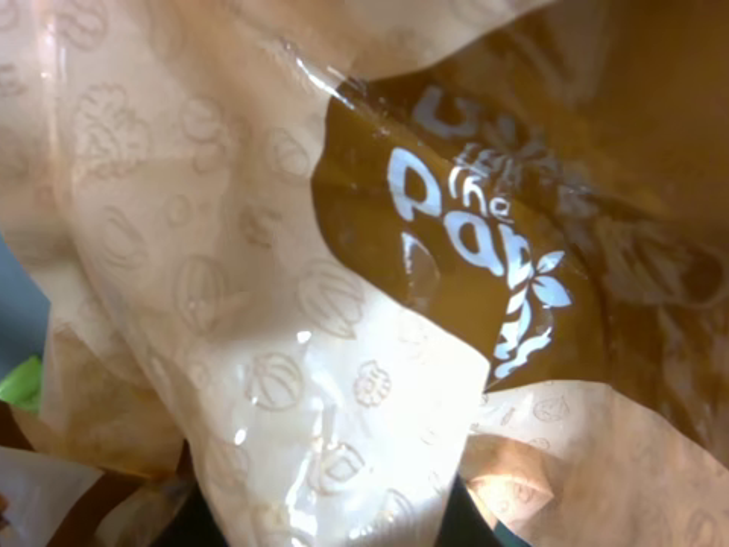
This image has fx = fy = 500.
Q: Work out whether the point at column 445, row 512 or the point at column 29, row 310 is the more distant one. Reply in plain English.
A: Measured from the camera, the farther of the point at column 445, row 512 and the point at column 29, row 310 is the point at column 29, row 310.
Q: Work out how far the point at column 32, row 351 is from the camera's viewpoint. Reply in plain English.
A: The picture puts the point at column 32, row 351 at a depth of 19.8 cm.
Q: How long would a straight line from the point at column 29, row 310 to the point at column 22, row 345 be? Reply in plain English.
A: The distance from the point at column 29, row 310 to the point at column 22, row 345 is 1.6 cm.
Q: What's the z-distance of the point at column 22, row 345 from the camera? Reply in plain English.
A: In camera coordinates, the point at column 22, row 345 has a depth of 19.6 cm.
